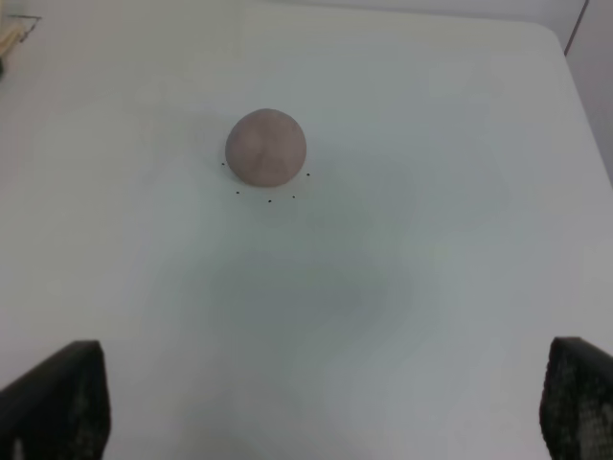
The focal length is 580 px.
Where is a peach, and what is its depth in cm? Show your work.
Pixel: (266, 147)
Edge pixels: (225, 148), (306, 148)
Apparent size = 306 - 225 = 81 px
Real size: about 6.7 cm
Distance from the camera = focal length * real size / apparent size = 580 * 6.7 / 81 = 48.0 cm
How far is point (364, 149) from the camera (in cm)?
52.2
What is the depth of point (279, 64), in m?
0.597
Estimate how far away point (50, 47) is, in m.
0.594
